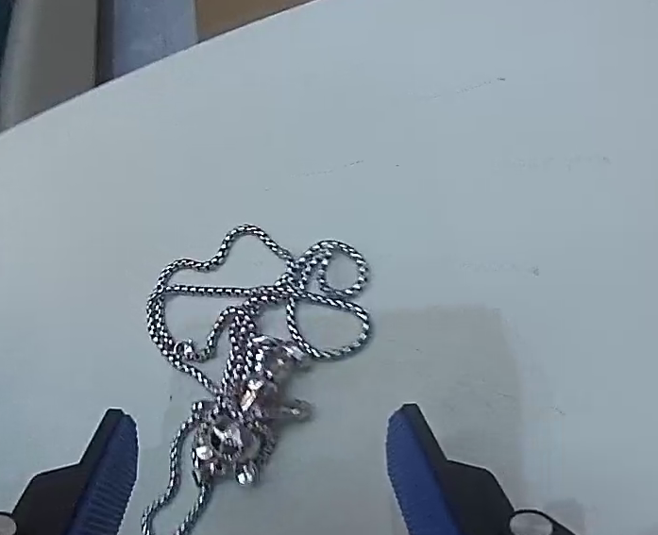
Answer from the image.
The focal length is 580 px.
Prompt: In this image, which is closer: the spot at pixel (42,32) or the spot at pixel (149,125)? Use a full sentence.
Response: Between the spot at pixel (42,32) and the spot at pixel (149,125), the one closer to the camera is the spot at pixel (149,125).

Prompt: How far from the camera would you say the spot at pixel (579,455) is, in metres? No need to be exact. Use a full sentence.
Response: Relative to the camera, the spot at pixel (579,455) sits at a depth of 0.13 m.

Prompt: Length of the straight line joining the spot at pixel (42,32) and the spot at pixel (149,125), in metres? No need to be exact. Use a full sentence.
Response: The estimated distance from the spot at pixel (149,125) to the spot at pixel (42,32) is 0.53 m.

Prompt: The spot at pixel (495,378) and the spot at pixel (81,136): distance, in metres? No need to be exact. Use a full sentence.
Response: Measured in 3D, the distance from the spot at pixel (495,378) to the spot at pixel (81,136) is 0.17 m.

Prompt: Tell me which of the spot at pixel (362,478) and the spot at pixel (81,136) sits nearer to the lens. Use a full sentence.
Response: Of the spot at pixel (362,478) and the spot at pixel (81,136), the shallower in depth is the spot at pixel (362,478).

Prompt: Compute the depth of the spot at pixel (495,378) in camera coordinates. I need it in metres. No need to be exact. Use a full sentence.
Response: Seen from the camera, the spot at pixel (495,378) lies at a depth of 0.14 m.

